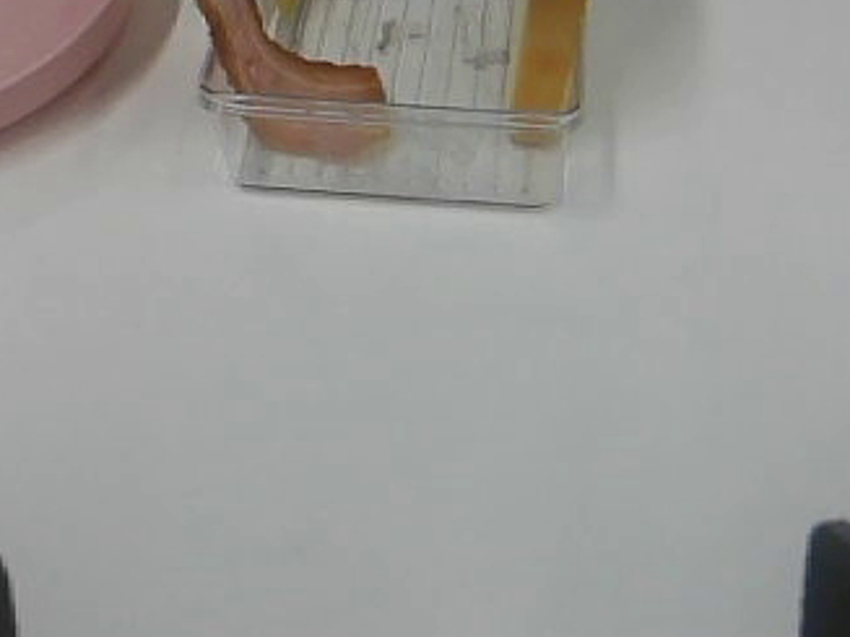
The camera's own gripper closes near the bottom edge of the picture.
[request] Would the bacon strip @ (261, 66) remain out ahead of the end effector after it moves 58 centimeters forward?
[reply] No.
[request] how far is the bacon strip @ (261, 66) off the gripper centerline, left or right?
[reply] Left by 3.9 centimeters.
